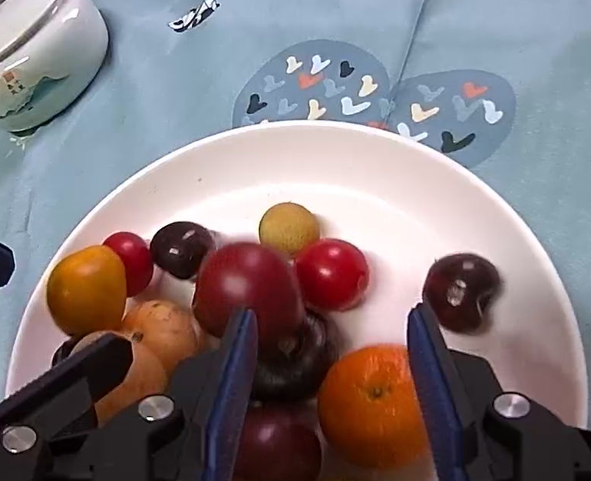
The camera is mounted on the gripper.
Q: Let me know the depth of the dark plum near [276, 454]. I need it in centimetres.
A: 14.9cm from the camera.
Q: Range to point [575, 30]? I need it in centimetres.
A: Somewhere near 24.1cm.
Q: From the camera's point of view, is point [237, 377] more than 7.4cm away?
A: yep
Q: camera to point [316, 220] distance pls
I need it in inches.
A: Estimated at 8.4in.
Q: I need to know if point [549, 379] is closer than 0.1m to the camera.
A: nope
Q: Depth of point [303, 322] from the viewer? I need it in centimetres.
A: Point [303, 322] sits about 18.0cm away.
